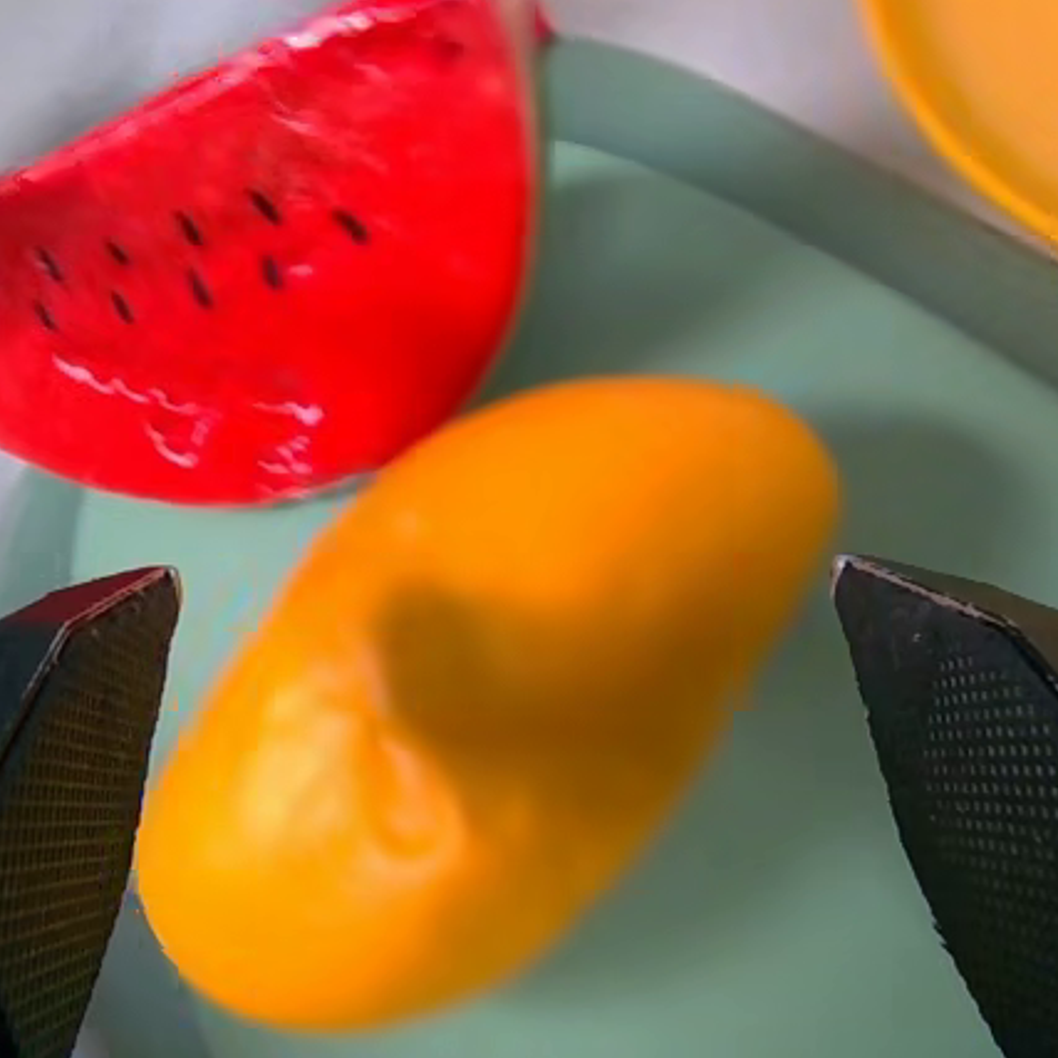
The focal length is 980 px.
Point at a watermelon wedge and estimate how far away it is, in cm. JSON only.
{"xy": [249, 288], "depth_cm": 16.8}
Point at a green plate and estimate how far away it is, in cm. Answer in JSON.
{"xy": [766, 970], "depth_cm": 13.4}
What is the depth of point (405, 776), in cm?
11.5
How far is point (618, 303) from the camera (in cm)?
18.8
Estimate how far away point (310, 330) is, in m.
0.171
